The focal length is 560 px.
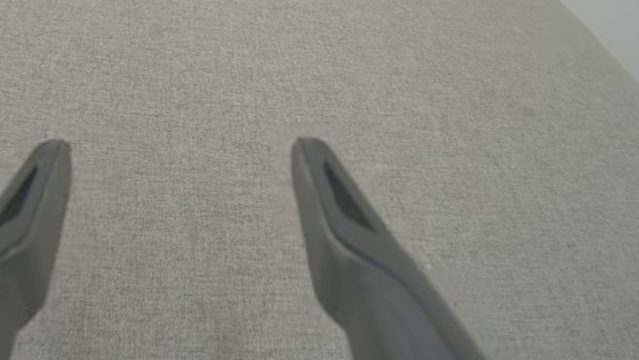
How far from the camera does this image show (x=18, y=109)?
0.732 feet

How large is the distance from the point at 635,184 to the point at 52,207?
31.5cm

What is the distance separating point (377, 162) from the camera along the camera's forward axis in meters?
0.273

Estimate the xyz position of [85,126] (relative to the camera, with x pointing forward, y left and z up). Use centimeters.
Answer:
(23.0, 10.1, 2.2)

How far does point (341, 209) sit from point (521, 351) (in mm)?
175

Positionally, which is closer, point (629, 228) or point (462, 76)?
point (629, 228)

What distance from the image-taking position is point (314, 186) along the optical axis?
0.095 metres

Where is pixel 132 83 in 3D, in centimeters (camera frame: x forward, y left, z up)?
(25.3, 8.9, 4.5)

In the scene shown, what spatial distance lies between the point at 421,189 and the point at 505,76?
126 mm

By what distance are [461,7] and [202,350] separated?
306 mm

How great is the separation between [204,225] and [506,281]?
12.7 cm

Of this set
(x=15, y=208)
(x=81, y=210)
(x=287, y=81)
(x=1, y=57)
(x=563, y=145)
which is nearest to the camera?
(x=15, y=208)

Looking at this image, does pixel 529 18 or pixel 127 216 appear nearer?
pixel 127 216

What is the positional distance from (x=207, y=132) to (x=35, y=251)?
0.573 ft

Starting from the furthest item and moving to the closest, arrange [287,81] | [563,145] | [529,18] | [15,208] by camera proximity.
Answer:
[529,18] → [563,145] → [287,81] → [15,208]

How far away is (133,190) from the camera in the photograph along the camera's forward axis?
220 millimetres

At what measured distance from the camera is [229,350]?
0.664 ft

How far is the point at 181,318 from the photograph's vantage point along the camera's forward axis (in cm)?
20.1

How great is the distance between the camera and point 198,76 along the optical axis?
0.270 meters

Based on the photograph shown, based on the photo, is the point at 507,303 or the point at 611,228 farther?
the point at 611,228

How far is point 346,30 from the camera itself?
1.102ft

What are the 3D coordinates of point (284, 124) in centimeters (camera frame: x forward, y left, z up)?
(26.8, 1.7, 2.6)

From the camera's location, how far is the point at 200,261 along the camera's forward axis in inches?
8.44
